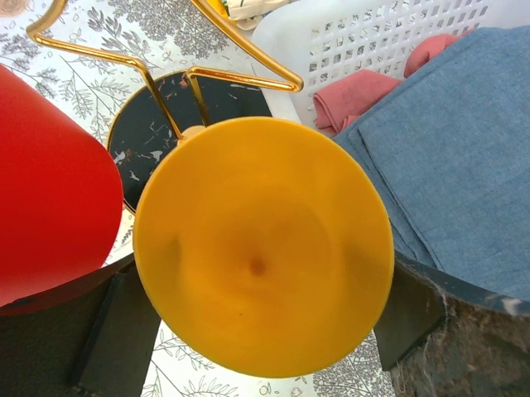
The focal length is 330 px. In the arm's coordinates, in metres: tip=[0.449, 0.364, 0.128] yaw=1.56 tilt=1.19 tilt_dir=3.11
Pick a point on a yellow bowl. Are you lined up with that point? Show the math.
Yellow bowl: at (263, 250)
Spot straight below the gripper: (266, 242)
Gap right in the picture: about -0.001 m
Gap up in the picture: about -0.007 m
Picture right, in the arm's axes = (cos(yaw), sin(yaw)) = (cos(1.56), sin(1.56)) = (0.011, 1.000)
Picture up, in the arm's axes = (-sin(yaw), cos(yaw)) = (-1.000, 0.011)
Move = gap right * picture right + gap up * picture up = -0.001 * (0.011, 1.000) + (-0.007) * (-1.000, 0.011) = (0.007, -0.001) m
New position = tip + move = (0.449, 0.364) + (0.007, -0.001) = (0.456, 0.363) m
Length of the move = sqrt(0.007^2 + (-0.001)^2) = 0.007 m
Lined up (within 0.02 m)? 0.007 < 0.02, so yes
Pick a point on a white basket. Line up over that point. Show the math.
White basket: at (325, 39)
Spot straight below the gripper: (266, 242)
Gap right in the picture: about 0.042 m
Gap up in the picture: about 0.151 m
Picture right, in the arm's axes = (cos(yaw), sin(yaw)) = (cos(1.56), sin(1.56)) = (0.011, 1.000)
Picture up, in the arm's axes = (-sin(yaw), cos(yaw)) = (-1.000, 0.011)
Move = gap right * picture right + gap up * picture up = 0.042 * (0.011, 1.000) + 0.151 * (-1.000, 0.011) = (-0.151, 0.044) m
New position = tip + move = (0.449, 0.364) + (-0.151, 0.044) = (0.298, 0.408) m
Length of the move = sqrt((-0.151)^2 + 0.044^2) = 0.157 m
Lined up before moving (within 0.02 m)? 0.157 >= 0.02, so no
